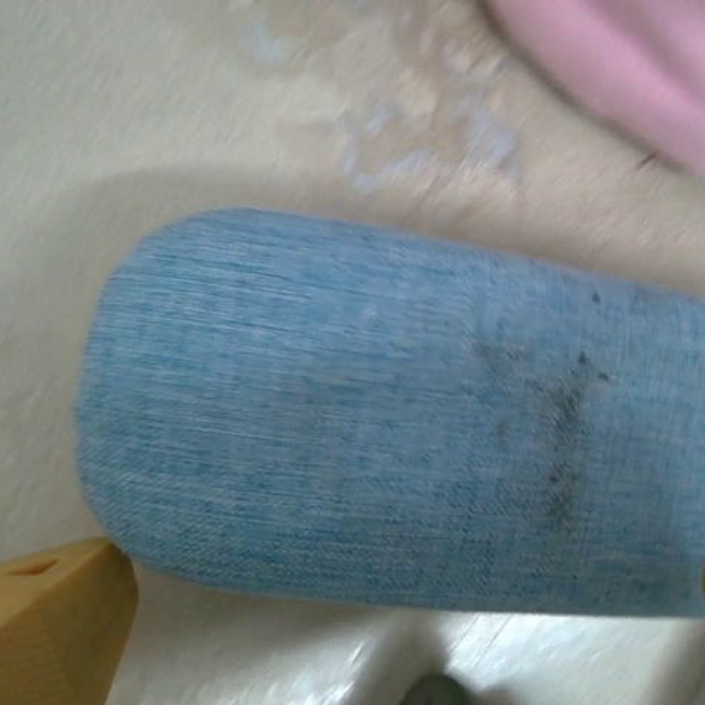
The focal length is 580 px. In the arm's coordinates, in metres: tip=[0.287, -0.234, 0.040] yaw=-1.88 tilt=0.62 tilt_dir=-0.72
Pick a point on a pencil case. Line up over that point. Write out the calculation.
Pencil case: pixel (442, 426)
Going straight down, the gripper lands at: (421, 566)
Gap right in the image ≈ 0.002 m
Gap up in the image ≈ 0.023 m
Image right, in the arm's axes = (cos(yaw), sin(yaw)) = (cos(-1.88), sin(-1.88)) = (-0.304, -0.953)
Image up, in the arm's axes = (-sin(yaw), cos(yaw)) = (0.953, -0.304)
Move = gap right * image right + gap up * image up = 0.002 * (-0.304, -0.953) + 0.023 * (0.953, -0.304) = (0.021, -0.009) m
Goal = tip + move = (0.287, -0.234) + (0.021, -0.009) = (0.308, -0.243) m
Length of the move = sqrt(0.021^2 + (-0.009)^2) = 0.023 m
Already lined up (within 0.02 m)? 0.023 >= 0.02, so no
